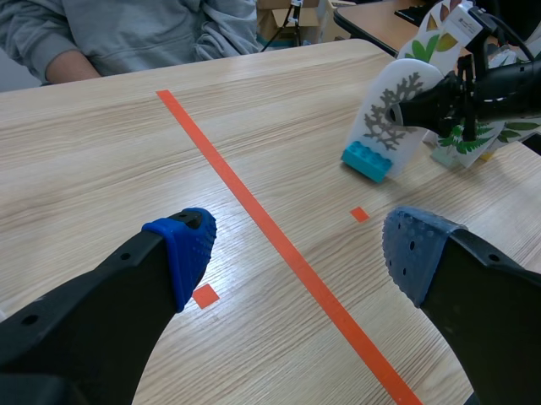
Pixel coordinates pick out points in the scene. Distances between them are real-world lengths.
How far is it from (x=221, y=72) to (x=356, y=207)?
0.344 meters

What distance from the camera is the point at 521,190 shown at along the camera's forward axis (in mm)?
526

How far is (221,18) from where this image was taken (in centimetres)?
71.4

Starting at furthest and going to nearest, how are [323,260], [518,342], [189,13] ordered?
1. [189,13]
2. [323,260]
3. [518,342]

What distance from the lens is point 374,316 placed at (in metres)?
0.338

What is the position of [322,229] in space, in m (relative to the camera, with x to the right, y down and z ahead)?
(0.058, 0.024, 0.397)

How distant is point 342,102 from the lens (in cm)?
59.1

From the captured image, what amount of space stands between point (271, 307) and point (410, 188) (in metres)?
0.280

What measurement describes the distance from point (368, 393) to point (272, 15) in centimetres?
239.4

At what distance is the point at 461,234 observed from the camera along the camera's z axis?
3.72 inches

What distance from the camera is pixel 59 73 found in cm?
62.7

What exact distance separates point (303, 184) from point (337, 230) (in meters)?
0.080

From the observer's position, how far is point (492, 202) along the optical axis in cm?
49.3

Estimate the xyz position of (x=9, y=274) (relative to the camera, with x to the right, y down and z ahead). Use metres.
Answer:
(-0.237, 0.058, 0.295)

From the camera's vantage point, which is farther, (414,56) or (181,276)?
(414,56)

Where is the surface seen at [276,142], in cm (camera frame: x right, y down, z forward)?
(0.5, -9.9, 48.5)

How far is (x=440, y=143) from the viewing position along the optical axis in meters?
0.517

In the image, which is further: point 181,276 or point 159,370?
point 159,370

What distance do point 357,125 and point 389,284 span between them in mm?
214

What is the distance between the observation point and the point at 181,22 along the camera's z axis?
0.694 m

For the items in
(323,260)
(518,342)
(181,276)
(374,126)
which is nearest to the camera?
(518,342)

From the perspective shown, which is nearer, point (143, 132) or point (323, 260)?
point (323, 260)

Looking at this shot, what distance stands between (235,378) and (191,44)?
698 mm
